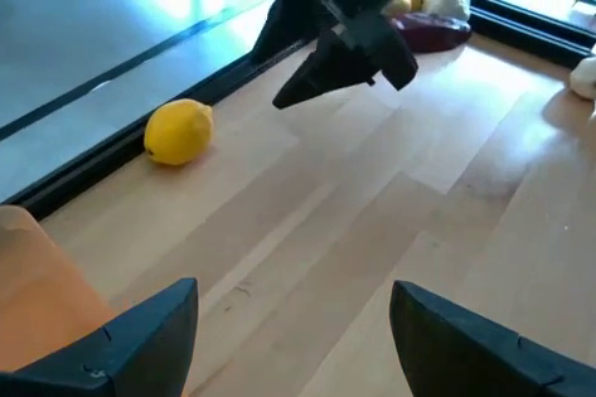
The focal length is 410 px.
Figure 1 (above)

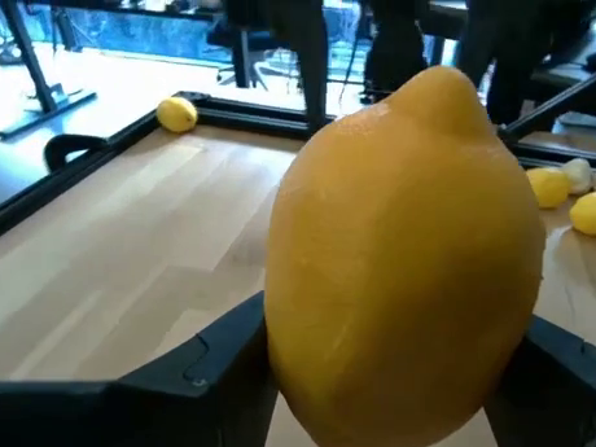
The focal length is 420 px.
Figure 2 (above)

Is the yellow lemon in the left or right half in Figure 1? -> left
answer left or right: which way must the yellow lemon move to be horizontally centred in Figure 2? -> right
